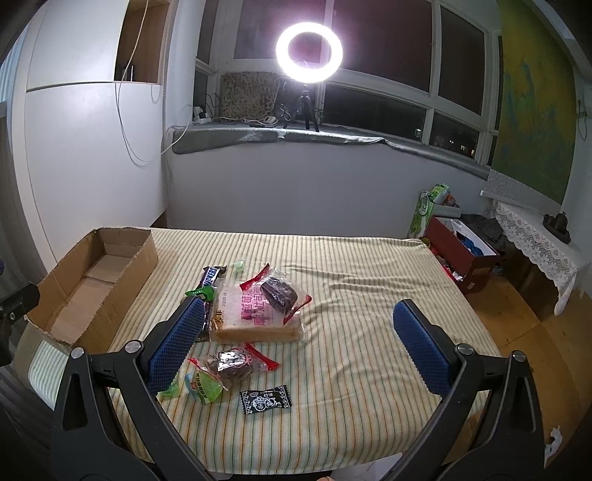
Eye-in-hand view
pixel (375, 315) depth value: 30.5 cm
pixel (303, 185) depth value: 84.1 cm
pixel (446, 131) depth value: 139.7 cm
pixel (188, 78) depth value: 76.6 cm
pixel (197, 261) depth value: 37.9 cm
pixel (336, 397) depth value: 19.6 cm
